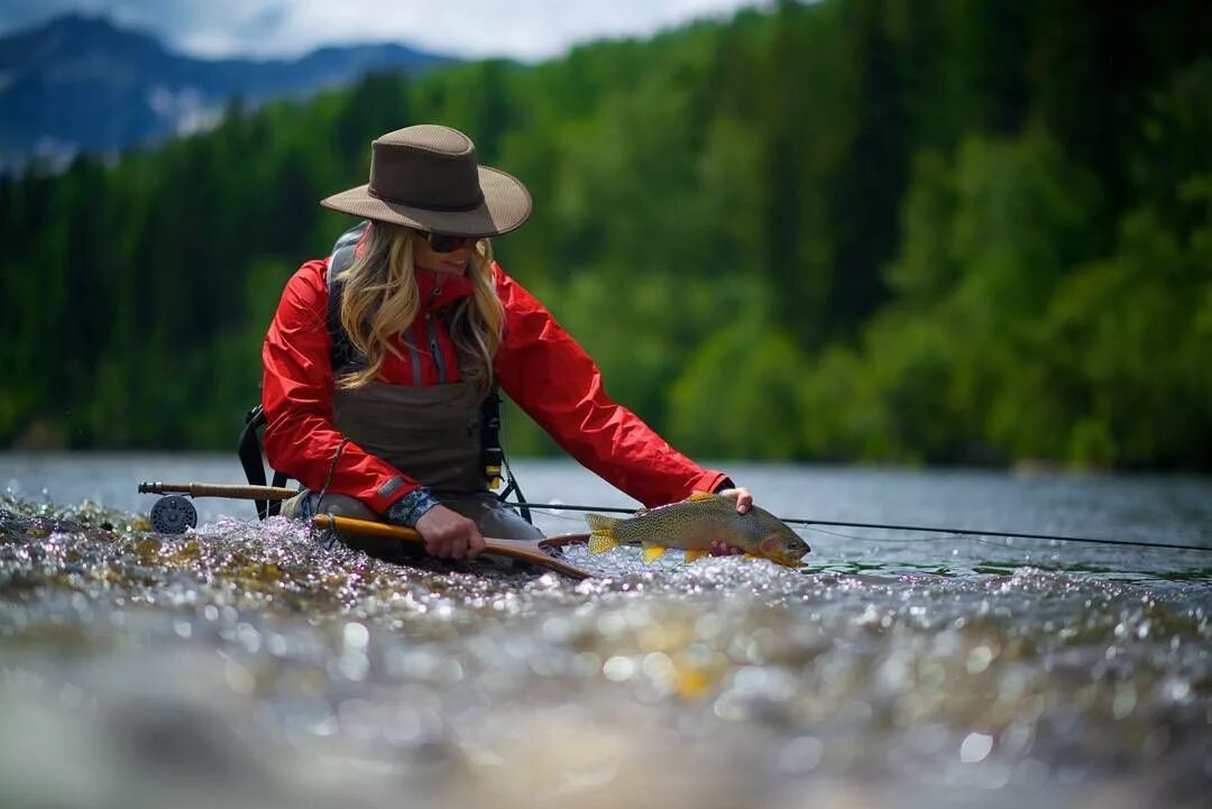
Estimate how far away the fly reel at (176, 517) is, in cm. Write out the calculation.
Endpoints: (149, 515), (197, 515)
Actual size ~ 19.4 cm
Size in the image = 197 - 149 = 48 px
Focal length ~ 1470 px
Depth = focal length * actual size / size in the image = 1470 * 19.4 / 48 = 594.1 cm
